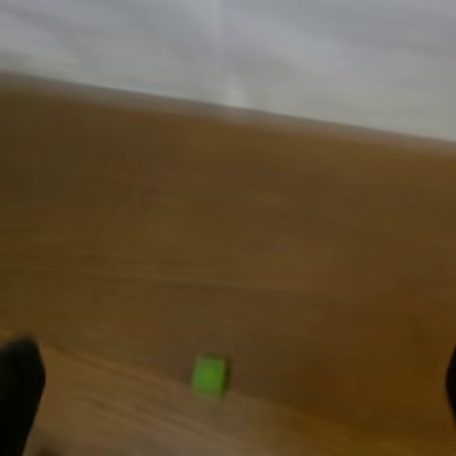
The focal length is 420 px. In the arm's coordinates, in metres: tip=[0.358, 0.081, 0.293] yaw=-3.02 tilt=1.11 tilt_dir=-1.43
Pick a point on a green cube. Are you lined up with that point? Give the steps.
Green cube: at (209, 379)
Going straight down, the gripper lands: below the picture
Offset right in the picture ~ -0.040 m
Offset up in the picture ~ 0.075 m
Picture right, in the arm's axes = (cos(yaw), sin(yaw)) = (cos(-3.02), sin(-3.02)) = (-0.993, -0.121)
Picture up, in the arm's axes = (-sin(yaw), cos(yaw)) = (0.121, -0.993)
Move = offset right * picture right + offset up * picture up = -0.040 * (-0.993, -0.121) + 0.075 * (0.121, -0.993) = (0.049, -0.070) m
Target = tip + move = (0.358, 0.081) + (0.049, -0.070) = (0.407, 0.011) m
Distance to move = sqrt(0.049**2 + (-0.070)**2) = 0.085 m
Lined up (within 0.02 m)? 0.085 >= 0.02, so no
